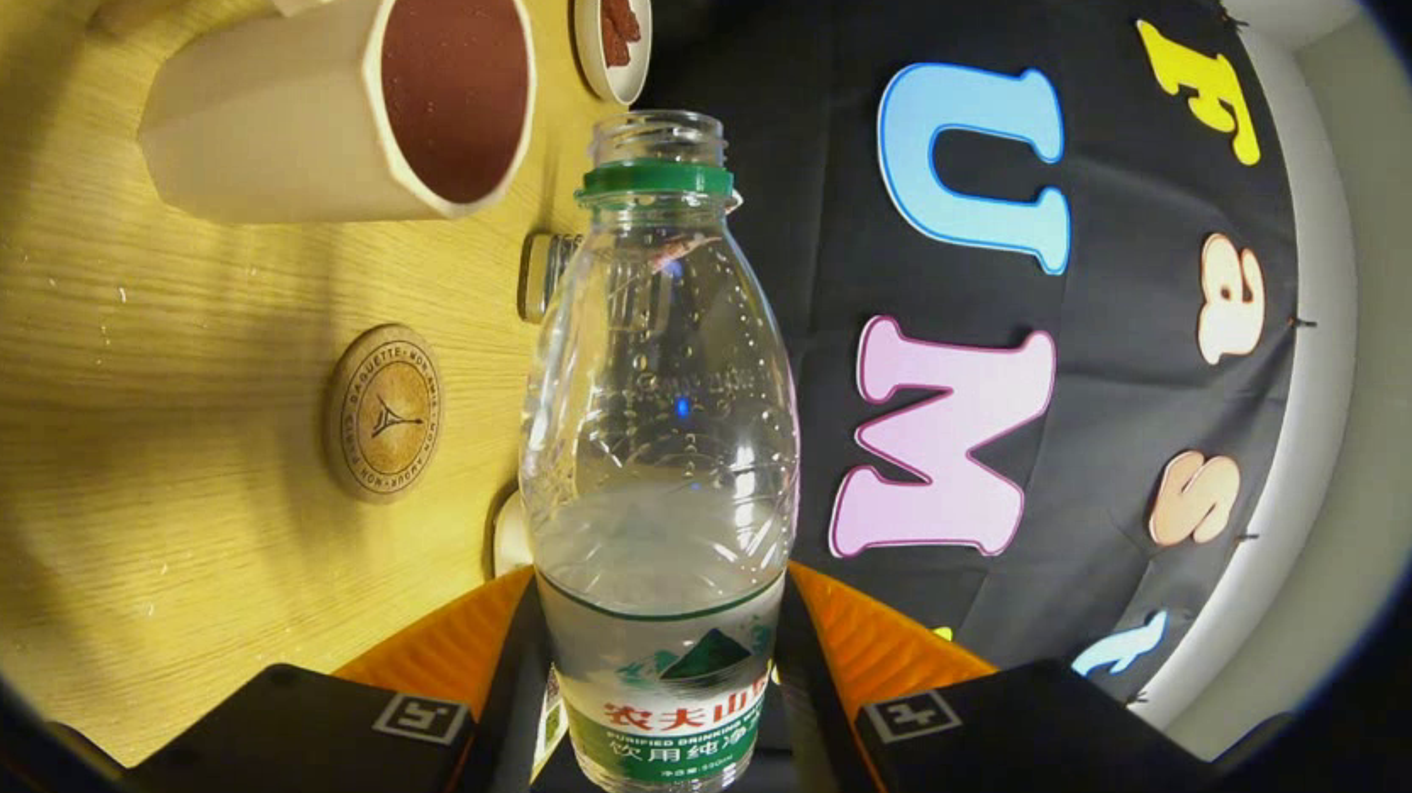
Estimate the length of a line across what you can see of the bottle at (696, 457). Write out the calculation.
Physical span: about 5.5 cm
Endpoints: (522, 457), (797, 457)
Span in pixels = 797 - 522 = 275 px
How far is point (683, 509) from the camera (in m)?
0.10
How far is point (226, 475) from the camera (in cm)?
14.6
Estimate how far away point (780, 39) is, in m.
0.66
